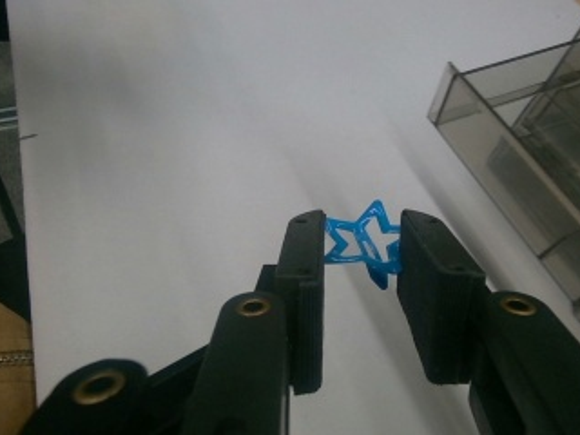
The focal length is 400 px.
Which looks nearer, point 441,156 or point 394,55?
point 441,156

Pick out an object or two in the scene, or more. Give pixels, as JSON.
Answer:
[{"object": "blue star", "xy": [361, 243]}]

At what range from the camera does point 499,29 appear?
13.67 inches

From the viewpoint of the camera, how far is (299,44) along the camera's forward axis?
315 mm

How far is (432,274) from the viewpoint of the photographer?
2.84 inches

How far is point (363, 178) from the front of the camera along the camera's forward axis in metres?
0.245

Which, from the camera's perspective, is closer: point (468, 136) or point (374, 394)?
point (468, 136)

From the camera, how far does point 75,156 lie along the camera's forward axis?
24.2 centimetres

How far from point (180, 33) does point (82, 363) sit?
0.805 feet

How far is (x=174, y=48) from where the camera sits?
0.992ft

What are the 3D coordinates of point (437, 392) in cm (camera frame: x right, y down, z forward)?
(6.9, 8.2, 17.9)

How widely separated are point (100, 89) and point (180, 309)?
16.9 centimetres

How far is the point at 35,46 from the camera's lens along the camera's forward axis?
294mm

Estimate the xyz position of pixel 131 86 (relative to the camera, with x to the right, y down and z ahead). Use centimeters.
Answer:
(-10.8, -9.0, 27.7)

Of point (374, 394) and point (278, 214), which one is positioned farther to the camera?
point (278, 214)

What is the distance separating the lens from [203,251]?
213mm

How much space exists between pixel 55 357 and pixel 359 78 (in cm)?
25.7

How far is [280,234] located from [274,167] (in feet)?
0.157
